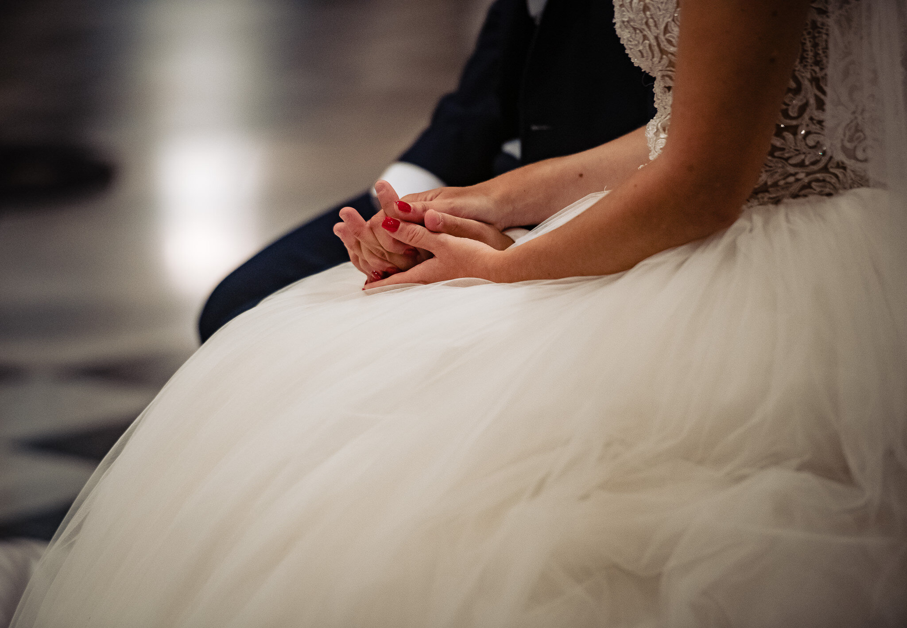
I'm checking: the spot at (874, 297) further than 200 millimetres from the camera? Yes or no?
Yes.
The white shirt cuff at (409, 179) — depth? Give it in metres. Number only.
0.643
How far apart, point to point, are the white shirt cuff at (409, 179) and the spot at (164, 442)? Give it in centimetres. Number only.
37.2
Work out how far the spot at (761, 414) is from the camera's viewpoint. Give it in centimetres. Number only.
28.5
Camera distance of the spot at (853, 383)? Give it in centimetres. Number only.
28.7
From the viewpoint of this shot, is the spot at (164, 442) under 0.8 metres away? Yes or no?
Yes.
